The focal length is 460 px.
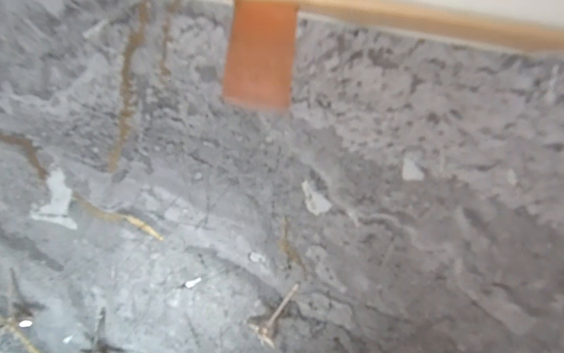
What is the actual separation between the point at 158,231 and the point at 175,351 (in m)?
0.03

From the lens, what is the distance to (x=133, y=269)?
107mm

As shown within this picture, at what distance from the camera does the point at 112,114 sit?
101 mm

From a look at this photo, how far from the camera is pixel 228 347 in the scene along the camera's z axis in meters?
0.11

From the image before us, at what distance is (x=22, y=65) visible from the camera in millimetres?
103

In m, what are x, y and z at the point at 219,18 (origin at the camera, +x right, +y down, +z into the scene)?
(-0.013, -0.029, 0.094)

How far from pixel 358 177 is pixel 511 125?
0.03m

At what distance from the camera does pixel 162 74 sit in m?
0.10

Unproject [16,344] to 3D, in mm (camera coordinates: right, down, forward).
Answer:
(-70, 41, 117)

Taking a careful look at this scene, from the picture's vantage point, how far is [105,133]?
0.10m

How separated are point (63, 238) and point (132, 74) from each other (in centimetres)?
4.1

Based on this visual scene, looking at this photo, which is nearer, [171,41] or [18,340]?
[171,41]

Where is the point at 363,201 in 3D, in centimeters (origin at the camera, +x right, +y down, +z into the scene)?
(1.6, 0.5, 9.5)

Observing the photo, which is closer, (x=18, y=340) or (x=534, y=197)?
(x=534, y=197)

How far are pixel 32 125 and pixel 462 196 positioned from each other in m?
0.10

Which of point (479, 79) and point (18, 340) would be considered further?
point (18, 340)

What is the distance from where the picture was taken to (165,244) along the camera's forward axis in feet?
0.34

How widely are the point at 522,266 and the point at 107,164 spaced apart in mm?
90

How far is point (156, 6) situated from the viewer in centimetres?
9.6

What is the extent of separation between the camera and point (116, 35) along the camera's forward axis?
9.8 cm

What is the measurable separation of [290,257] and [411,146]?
33 mm
